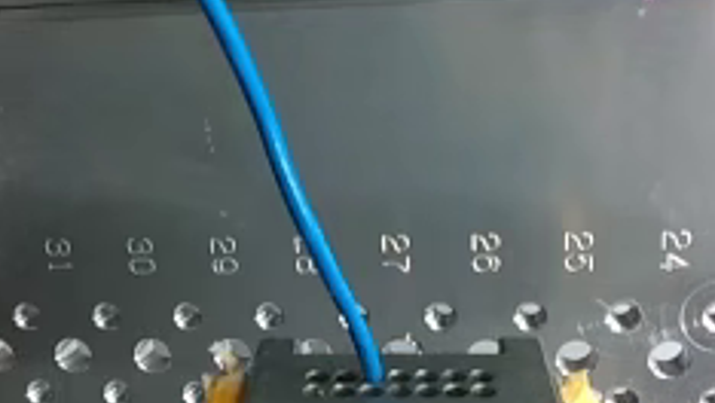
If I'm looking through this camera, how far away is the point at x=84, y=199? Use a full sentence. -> From the look of it, the point at x=84, y=199 is 214 millimeters from the camera.
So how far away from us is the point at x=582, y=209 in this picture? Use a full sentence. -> Measured from the camera, the point at x=582, y=209 is 196 millimeters away.
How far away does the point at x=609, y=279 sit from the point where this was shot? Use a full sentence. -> The point at x=609, y=279 appears at a camera distance of 198 millimeters.
